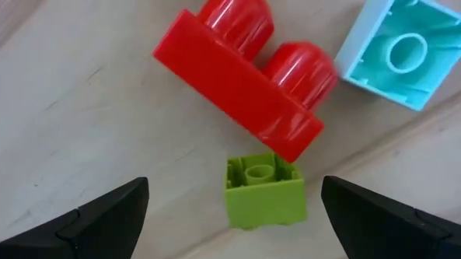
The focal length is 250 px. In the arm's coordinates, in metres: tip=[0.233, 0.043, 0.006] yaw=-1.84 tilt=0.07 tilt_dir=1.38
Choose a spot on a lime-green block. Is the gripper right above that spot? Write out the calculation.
Lime-green block: at (263, 190)
Spot straight below the gripper: (237, 185)
Gap right in the image ≈ 0.009 m
Gap up in the image ≈ 0.004 m
Image right, in the arm's axes = (cos(yaw), sin(yaw)) = (cos(-1.84), sin(-1.84)) = (-0.266, -0.964)
Image up, in the arm's axes = (-sin(yaw), cos(yaw)) = (0.964, -0.266)
Move = gap right * image right + gap up * image up = 0.009 * (-0.266, -0.964) + 0.004 * (0.964, -0.266) = (0.001, -0.010) m
Target = tip + move = (0.233, 0.043) + (0.001, -0.010) = (0.234, 0.033) m
Distance to move = sqrt(0.001^2 + (-0.010)^2) = 0.010 m
Lined up (within 0.02 m)? 0.010 < 0.02, so yes
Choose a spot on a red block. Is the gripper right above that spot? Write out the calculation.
Red block: at (244, 74)
Spot straight below the gripper: (237, 185)
Gap right in the image ≈ 0.000 m
Gap up in the image ≈ 0.048 m
Image right, in the arm's axes = (cos(yaw), sin(yaw)) = (cos(-1.84), sin(-1.84)) = (-0.266, -0.964)
Image up, in the arm's axes = (-sin(yaw), cos(yaw)) = (0.964, -0.266)
Move = gap right * image right + gap up * image up = 0.000 * (-0.266, -0.964) + 0.048 * (0.964, -0.266) = (0.046, -0.013) m
Target = tip + move = (0.233, 0.043) + (0.046, -0.013) = (0.279, 0.030) m
Distance to move = sqrt(0.046^2 + (-0.013)^2) = 0.048 m
Lined up (within 0.02 m)? 0.048 >= 0.02, so no
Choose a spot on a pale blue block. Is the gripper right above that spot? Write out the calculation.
Pale blue block: at (395, 50)
Spot straight below the gripper: (237, 185)
Gap right in the image ≈ 0.054 m
Gap up in the image ≈ 0.055 m
Image right, in the arm's axes = (cos(yaw), sin(yaw)) = (cos(-1.84), sin(-1.84)) = (-0.266, -0.964)
Image up, in the arm's axes = (-sin(yaw), cos(yaw)) = (0.964, -0.266)
Move = gap right * image right + gap up * image up = 0.054 * (-0.266, -0.964) + 0.055 * (0.964, -0.266) = (0.039, -0.067) m
Target = tip + move = (0.233, 0.043) + (0.039, -0.067) = (0.272, -0.024) m
Distance to move = sqrt(0.039^2 + (-0.067)^2) = 0.078 m
Lined up (within 0.02 m)? 0.078 >= 0.02, so no
